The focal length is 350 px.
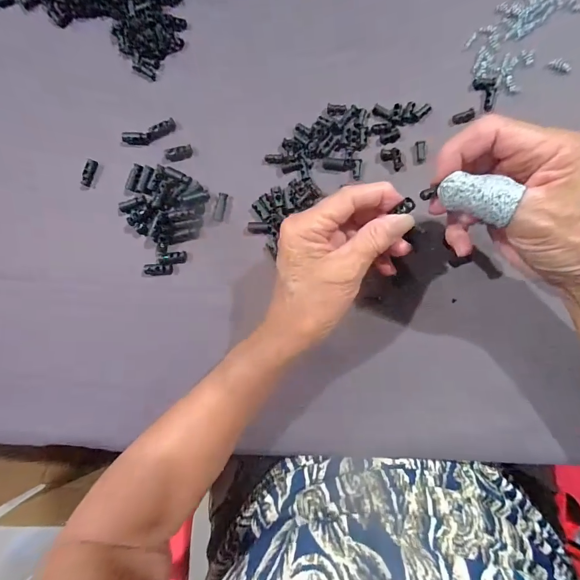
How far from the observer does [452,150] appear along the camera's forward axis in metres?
0.206

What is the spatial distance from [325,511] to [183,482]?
0.353ft

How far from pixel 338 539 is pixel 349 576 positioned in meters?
0.026

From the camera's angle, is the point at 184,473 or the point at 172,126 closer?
the point at 184,473

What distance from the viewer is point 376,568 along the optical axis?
20.5 cm

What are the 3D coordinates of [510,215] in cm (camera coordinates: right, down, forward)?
(11.9, -4.1, 19.0)

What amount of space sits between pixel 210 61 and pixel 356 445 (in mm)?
477

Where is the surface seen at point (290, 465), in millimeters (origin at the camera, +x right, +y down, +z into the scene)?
(0, 167, 333)

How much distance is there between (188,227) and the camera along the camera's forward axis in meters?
0.313

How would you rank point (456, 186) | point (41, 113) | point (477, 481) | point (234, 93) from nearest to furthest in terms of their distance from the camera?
point (456, 186)
point (477, 481)
point (41, 113)
point (234, 93)

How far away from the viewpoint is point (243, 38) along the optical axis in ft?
1.514

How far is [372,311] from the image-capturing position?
300 millimetres

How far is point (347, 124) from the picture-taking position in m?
0.302

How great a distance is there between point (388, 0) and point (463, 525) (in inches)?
23.41

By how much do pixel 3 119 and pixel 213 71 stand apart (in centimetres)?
24.3

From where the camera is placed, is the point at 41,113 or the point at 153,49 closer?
the point at 153,49

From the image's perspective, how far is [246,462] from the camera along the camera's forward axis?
357mm

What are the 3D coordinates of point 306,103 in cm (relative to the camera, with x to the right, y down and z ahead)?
(2.5, -28.1, 52.8)

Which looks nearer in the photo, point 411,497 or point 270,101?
point 411,497

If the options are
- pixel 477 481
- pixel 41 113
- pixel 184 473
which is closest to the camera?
pixel 184 473

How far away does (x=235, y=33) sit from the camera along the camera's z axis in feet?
1.488

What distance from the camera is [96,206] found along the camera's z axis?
17.42 inches

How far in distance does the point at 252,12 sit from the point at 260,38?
0.029m
